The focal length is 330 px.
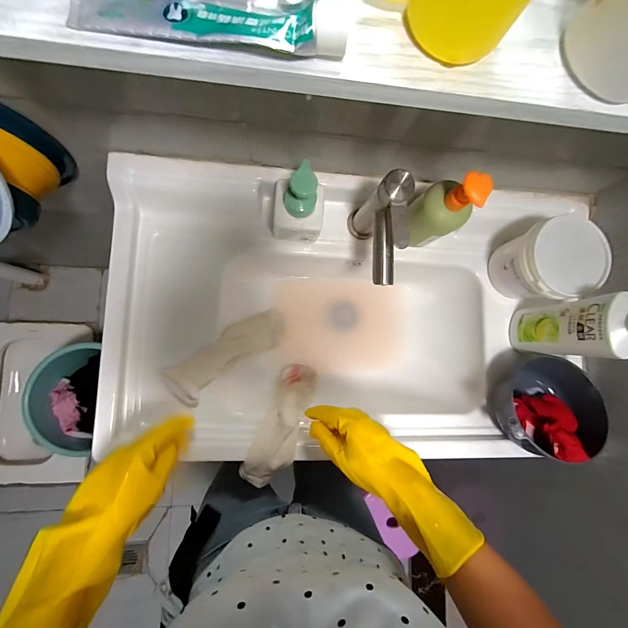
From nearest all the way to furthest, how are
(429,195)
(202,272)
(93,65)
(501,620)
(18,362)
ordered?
(93,65) < (501,620) < (429,195) < (202,272) < (18,362)

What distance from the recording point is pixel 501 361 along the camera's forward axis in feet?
1.95

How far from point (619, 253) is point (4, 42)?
763 millimetres

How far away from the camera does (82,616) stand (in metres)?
0.30

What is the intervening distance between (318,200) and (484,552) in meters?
0.47

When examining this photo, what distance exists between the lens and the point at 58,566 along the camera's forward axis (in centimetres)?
30.4

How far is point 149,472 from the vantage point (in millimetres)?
368

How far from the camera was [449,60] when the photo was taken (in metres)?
0.22

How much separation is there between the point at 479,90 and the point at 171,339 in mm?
493

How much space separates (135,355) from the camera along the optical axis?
1.660 ft

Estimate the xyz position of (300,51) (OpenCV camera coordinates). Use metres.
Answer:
(-0.008, -0.161, 0.200)

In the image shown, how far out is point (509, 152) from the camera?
58.1 centimetres

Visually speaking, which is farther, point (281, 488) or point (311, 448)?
point (281, 488)

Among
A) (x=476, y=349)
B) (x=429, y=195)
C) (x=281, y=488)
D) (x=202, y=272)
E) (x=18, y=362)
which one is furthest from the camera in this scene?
(x=18, y=362)

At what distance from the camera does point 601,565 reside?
52.8 cm

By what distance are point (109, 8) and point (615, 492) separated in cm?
82.3

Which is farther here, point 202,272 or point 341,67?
point 202,272

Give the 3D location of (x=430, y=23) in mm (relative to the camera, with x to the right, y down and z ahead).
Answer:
(77, -191, 215)

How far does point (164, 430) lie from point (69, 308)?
46.04 inches

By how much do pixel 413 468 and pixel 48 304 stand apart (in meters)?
1.41

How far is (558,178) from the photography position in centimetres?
57.7

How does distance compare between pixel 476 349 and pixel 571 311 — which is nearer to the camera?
pixel 571 311

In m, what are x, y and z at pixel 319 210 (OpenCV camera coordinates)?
(0.008, -0.158, 0.498)
